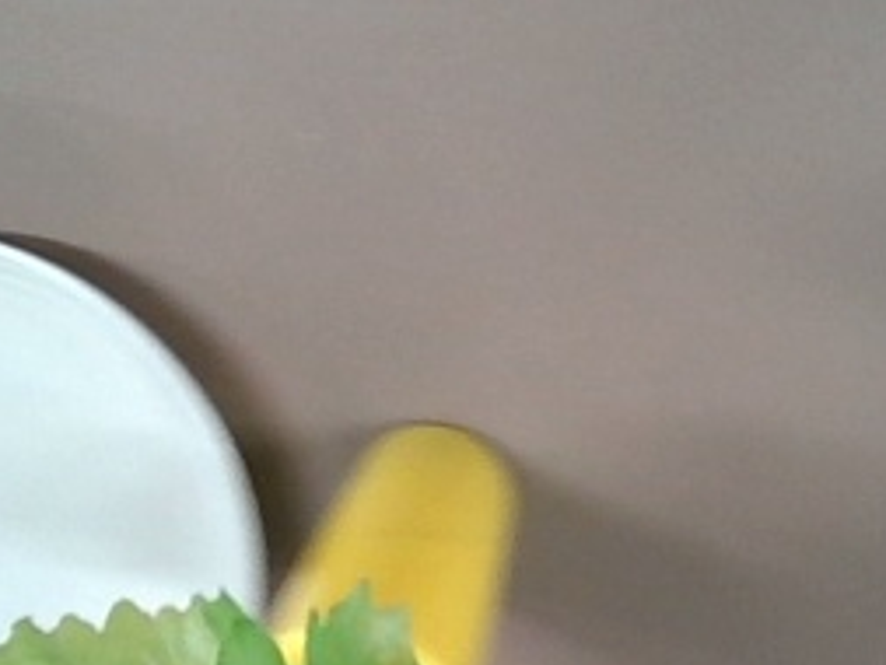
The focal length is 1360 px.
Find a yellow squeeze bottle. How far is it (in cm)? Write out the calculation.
Pixel: (418, 526)
Endpoints: (286, 584), (496, 626)
Size in pixels = √((496 − 286)² + (626 − 584)²) = 214 px
Real size ≈ 5.4 cm
Distance from the camera = focal length × real size ÷ size in pixels = 1360 × 5.4 ÷ 214 = 34.3 cm
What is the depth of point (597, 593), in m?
0.416
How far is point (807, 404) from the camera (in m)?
0.381
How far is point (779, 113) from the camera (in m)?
0.357
